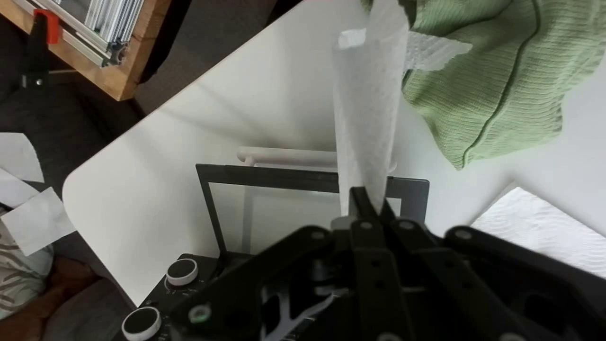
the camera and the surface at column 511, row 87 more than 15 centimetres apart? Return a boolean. true
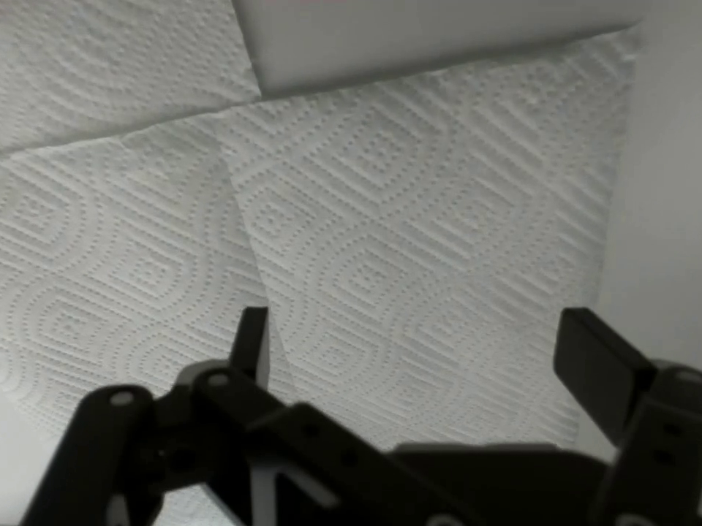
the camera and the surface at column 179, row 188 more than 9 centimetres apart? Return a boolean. true
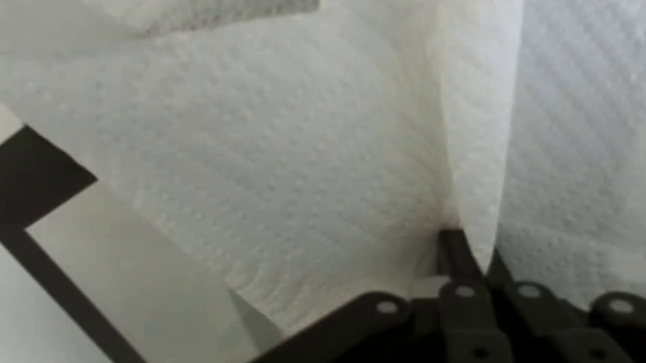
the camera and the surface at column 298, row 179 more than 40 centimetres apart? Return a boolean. false
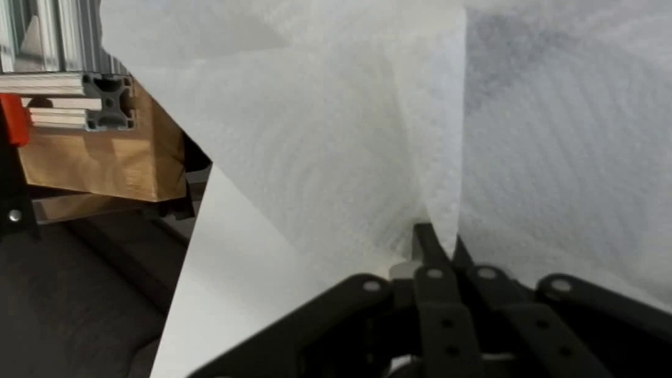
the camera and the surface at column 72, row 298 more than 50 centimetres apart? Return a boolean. true
